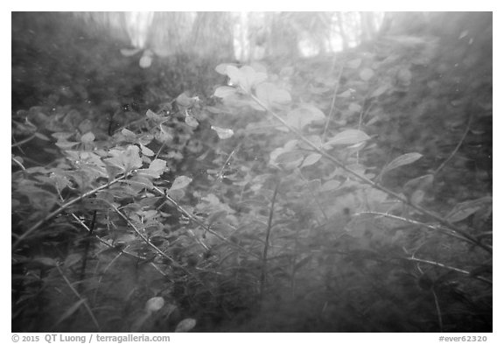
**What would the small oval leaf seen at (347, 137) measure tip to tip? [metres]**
0.05m

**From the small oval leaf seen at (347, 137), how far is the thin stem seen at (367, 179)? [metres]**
0.07m

